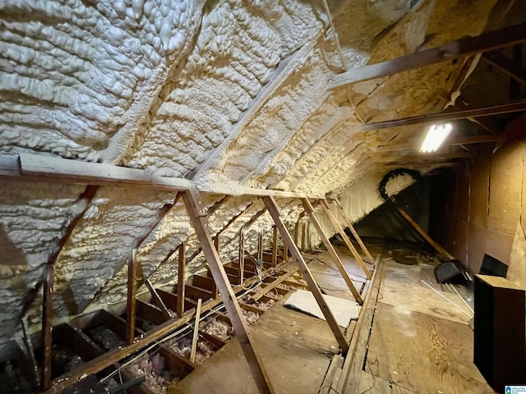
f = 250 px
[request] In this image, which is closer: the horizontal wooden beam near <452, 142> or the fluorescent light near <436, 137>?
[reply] The fluorescent light, I think.
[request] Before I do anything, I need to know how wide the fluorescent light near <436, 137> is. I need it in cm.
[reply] About 25.1 centimetres.
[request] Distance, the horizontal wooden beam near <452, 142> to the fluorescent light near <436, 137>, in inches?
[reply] About 40.9 inches.
